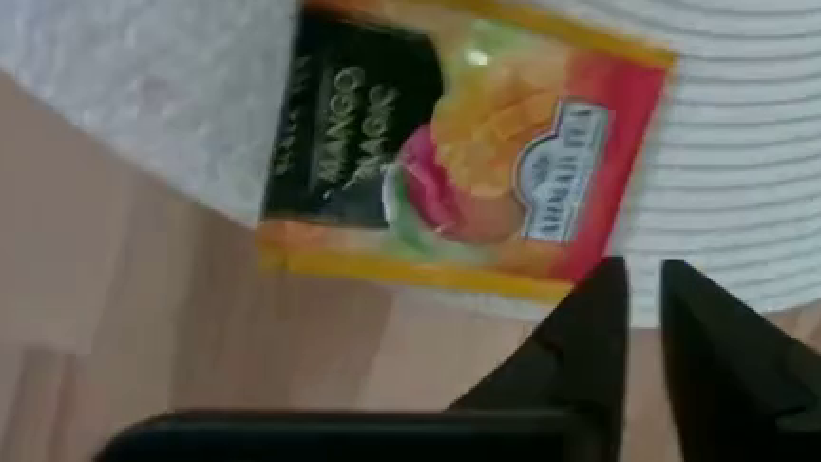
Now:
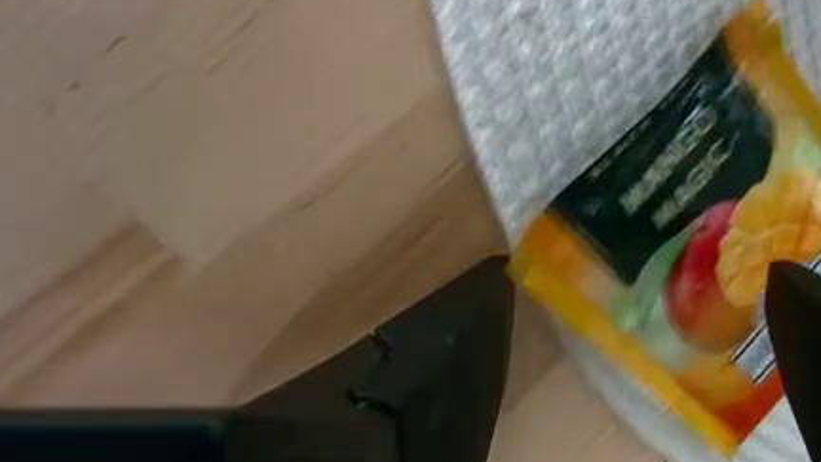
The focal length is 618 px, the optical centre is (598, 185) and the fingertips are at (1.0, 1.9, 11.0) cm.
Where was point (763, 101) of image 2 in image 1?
[403, 25]
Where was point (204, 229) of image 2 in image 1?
[70, 334]
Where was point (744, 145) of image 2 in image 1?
[404, 75]
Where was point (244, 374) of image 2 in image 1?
[167, 406]
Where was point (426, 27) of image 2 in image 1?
[88, 138]
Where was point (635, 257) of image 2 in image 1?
[371, 208]
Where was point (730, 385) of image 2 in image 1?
[541, 253]
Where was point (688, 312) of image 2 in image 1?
[454, 223]
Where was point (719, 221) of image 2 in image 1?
[422, 147]
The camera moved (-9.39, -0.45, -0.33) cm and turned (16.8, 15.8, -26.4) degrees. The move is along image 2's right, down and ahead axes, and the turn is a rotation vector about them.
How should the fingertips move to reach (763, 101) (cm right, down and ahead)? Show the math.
Match in image 1: (403, 25)
Lens distortion: small
With the camera's turn undone = (403, 25) rotated by (-16.8, -15.8, 26.4) degrees = (276, 83)
Disparity in x = 276 − 763 = -487 px
Pixels from centre = 276 − 598 = -322 px
Depth = (focal length × move right − pixels from centre × move ahead) / disparity = (618 × (-9.39) − (-322) × (-0.33)) / (-487) = (-5803.02 − 106.26) / (-487) = -5909.28 / (-487) = 12.1 cm
Right of the camera = (x − centre x) × depth / focal length = (763 − 598) × 12.1 / 618 = 3.2 cm
Down from the camera = (y − centre y) × depth / focal length = (101 − 185) × 12.1 / 618 = -1.6 cm
From the fingertips = (right, down, depth) − fingertips = (3.2, -1.6, 12.1) − (1.0, 1.9, 11.0) = (2.2, -3.5, 1.1) cm
Between the fingers? no
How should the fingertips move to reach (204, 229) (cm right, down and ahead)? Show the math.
Match in image 1: (70, 334)
Lens distortion: small
With the camera's turn undone = (70, 334) rotated by (-16.8, -15.8, 26.4) degrees = (-459, 200)
Disparity in x = -459 − 204 = -663 px
Pixels from centre = -459 − 598 = -1057 px
Depth = (focal length × move right − pixels from centre × move ahead) / disparity = (618 × (-9.39) − (-1057) × (-0.33)) / (-663) = (-5803.02 − 348.81) / (-663) = -6151.83 / (-663) = 9.3 cm
Right of the camera = (x − centre x) × depth / focal length = (204 − 598) × 9.3 / 618 = -5.9 cm
Down from the camera = (y − centre y) × depth / focal length = (229 − 185) × 9.3 / 618 = 0.7 cm
From the fingertips = (right, down, depth) − fingertips = (-5.9, 0.7, 9.3) − (1.0, 1.9, 11.0) = (-6.9, -1.2, -1.7) cm
Between the fingers? no
